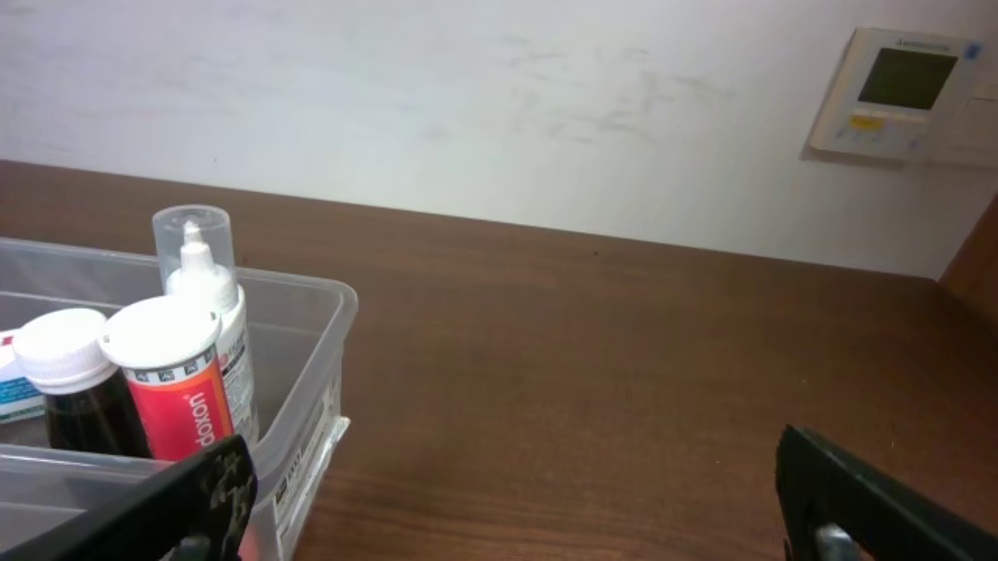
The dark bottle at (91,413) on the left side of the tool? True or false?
true

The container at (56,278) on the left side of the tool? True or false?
true

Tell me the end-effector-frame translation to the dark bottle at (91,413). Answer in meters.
0.154 m left, then 0.055 m down, then 0.079 m forward

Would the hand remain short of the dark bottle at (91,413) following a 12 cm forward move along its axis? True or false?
false

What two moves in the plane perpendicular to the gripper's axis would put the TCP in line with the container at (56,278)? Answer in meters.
0.244 m left, then 0.044 m down

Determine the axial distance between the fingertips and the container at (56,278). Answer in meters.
0.179 m

